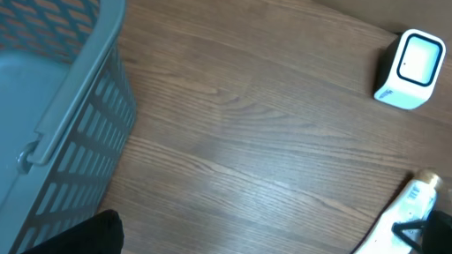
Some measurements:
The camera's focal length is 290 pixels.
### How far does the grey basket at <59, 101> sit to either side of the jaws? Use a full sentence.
Measured sideways from the fingers, the position of the grey basket at <59, 101> is 0.142 m left.

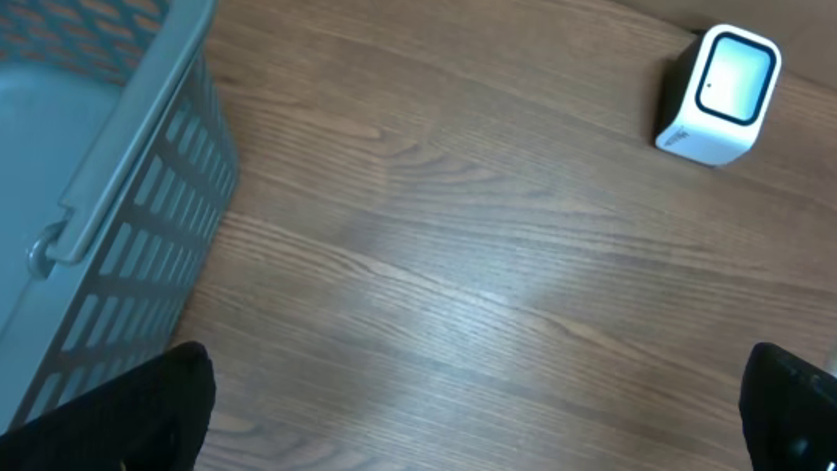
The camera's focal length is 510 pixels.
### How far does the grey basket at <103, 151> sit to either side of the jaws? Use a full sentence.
Measured sideways from the fingers, the position of the grey basket at <103, 151> is 0.142 m left.

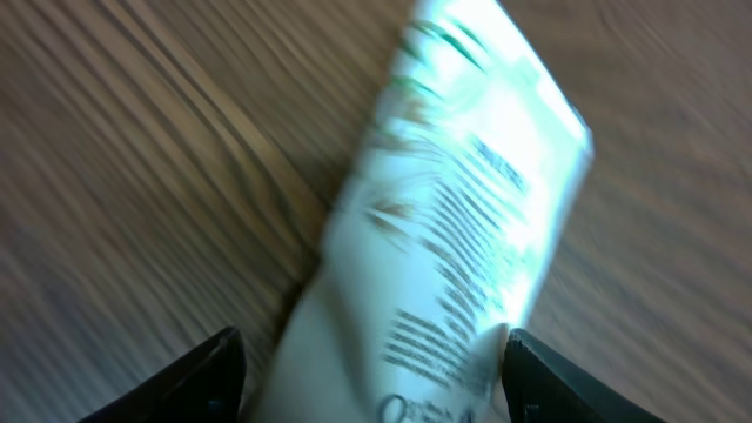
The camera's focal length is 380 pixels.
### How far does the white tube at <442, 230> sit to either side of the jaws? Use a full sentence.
Measured sideways from the fingers, the position of the white tube at <442, 230> is 0.017 m right.

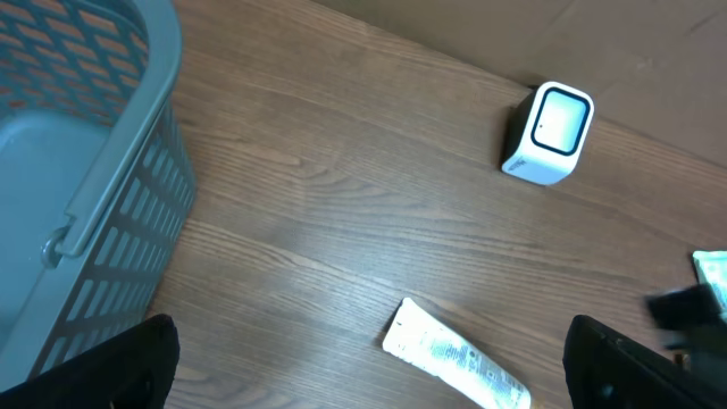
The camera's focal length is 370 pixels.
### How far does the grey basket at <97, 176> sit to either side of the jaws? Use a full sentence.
Measured sideways from the fingers, the position of the grey basket at <97, 176> is 0.142 m left.

